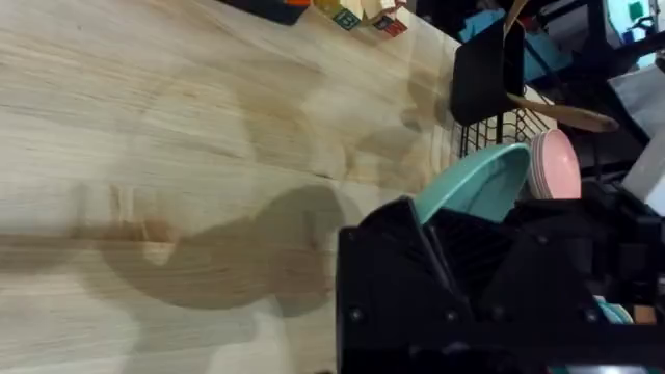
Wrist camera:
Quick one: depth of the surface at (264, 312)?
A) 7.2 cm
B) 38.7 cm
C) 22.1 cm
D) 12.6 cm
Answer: B)
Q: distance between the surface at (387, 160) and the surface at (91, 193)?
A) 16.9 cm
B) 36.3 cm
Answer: B)
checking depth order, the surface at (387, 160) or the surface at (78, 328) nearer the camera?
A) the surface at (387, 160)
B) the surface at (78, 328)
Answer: B)
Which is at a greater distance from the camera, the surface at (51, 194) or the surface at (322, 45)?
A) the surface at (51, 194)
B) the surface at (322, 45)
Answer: B)
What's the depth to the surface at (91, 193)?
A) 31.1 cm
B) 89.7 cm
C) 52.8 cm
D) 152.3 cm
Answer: A)
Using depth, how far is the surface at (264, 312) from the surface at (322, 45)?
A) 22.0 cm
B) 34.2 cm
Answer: B)
